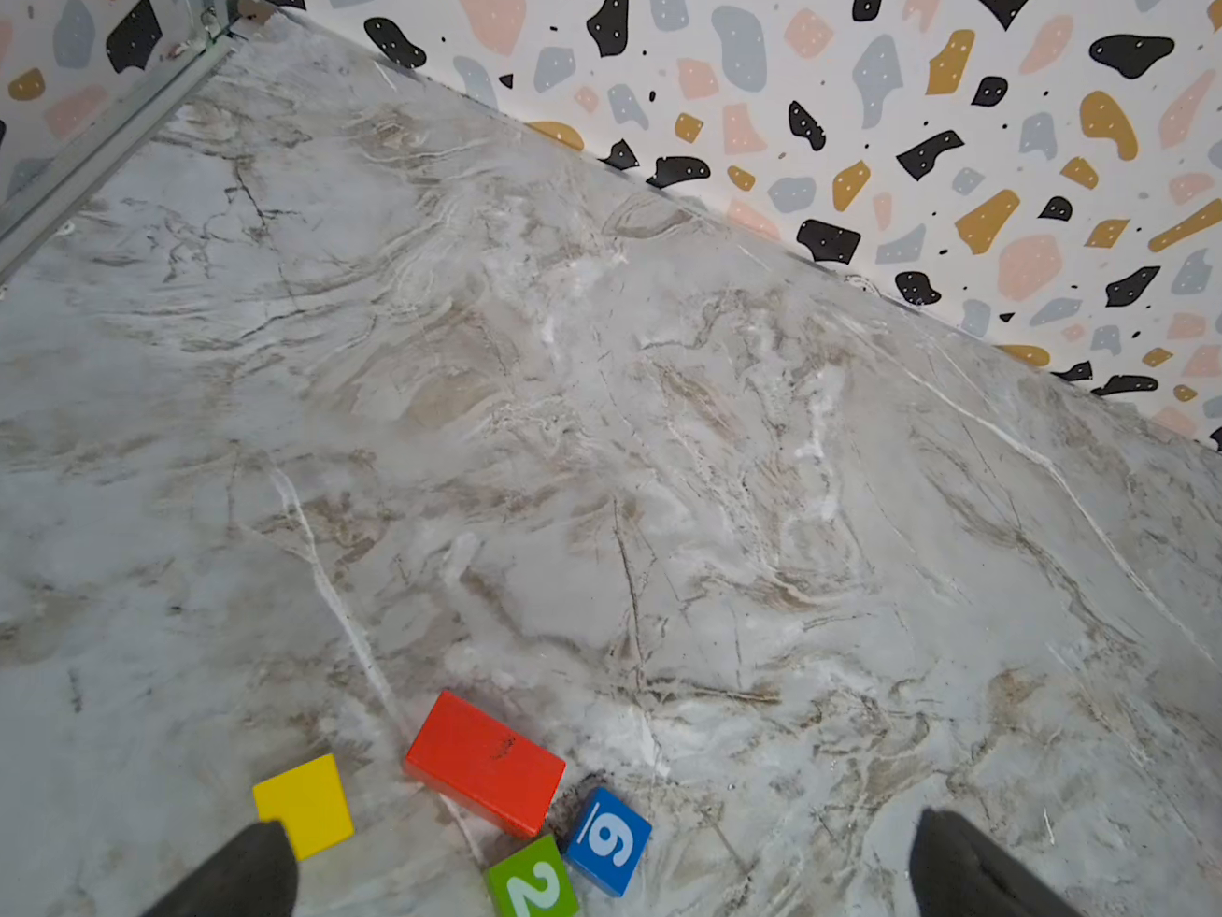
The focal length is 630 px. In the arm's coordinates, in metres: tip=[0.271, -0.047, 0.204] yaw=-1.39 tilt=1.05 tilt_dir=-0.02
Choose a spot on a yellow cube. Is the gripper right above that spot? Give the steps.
Yellow cube: pixel (305, 803)
Going straight down, the gripper lands at: (437, 900)
Offset right in the picture ≈ -0.056 m
Offset up in the picture ≈ 0.029 m
Picture right, in the arm's axes = (cos(yaw), sin(yaw)) = (cos(-1.39), sin(-1.39)) = (0.180, -0.984)
Picture up, in the arm's axes = (-sin(yaw), cos(yaw)) = (0.984, 0.180)
Move = offset right * picture right + offset up * picture up = -0.056 * (0.180, -0.984) + 0.029 * (0.984, 0.180) = (0.018, 0.060) m
New position = tip + move = (0.271, -0.047) + (0.018, 0.060) = (0.289, 0.013) m
Length of the move = sqrt(0.018^2 + 0.060^2) = 0.063 m
Lined up (within 0.02 m)? 0.063 >= 0.02, so no
